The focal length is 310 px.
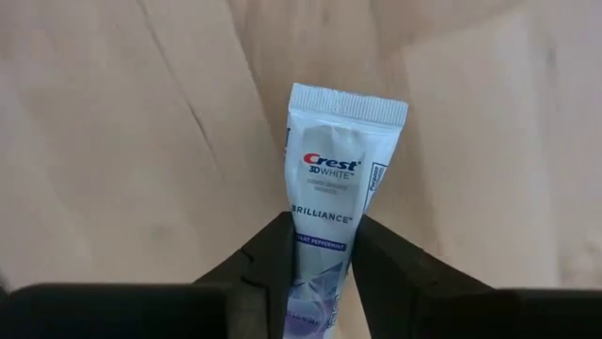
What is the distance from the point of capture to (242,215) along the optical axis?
12.5 cm

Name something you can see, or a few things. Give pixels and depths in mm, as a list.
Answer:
- small white-and-blue toothpaste tube (331, 192): 89 mm

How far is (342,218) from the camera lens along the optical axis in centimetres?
9.0

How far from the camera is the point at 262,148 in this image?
11.7cm

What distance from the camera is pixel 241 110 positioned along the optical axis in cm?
11.4

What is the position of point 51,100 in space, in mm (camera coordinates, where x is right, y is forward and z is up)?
(-98, 119, 28)

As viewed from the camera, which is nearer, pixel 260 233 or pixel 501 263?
pixel 260 233

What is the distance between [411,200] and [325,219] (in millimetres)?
45

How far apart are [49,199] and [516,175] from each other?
0.624 ft

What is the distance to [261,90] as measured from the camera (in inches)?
4.37

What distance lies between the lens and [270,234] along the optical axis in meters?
0.083

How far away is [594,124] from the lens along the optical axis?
10.4 cm

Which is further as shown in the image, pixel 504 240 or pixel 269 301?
pixel 504 240

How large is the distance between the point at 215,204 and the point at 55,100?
0.075 m

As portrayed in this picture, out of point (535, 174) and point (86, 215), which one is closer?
point (535, 174)

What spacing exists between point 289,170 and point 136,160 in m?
0.070

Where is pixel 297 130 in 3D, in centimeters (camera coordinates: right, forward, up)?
(0.0, 9.0, 1.2)

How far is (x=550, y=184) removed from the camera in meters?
0.111
